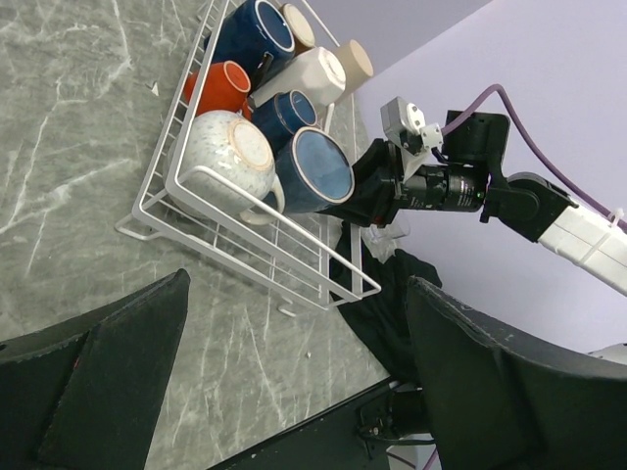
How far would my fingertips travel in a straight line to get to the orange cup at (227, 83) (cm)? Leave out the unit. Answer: 32.8
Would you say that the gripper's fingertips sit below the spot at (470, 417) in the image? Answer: no
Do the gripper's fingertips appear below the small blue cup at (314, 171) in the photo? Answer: yes
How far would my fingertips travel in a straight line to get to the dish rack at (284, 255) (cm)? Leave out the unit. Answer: 22.4
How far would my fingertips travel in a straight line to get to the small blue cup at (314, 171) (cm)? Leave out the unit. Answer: 28.4
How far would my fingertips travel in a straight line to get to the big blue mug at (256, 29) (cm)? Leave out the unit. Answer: 39.3
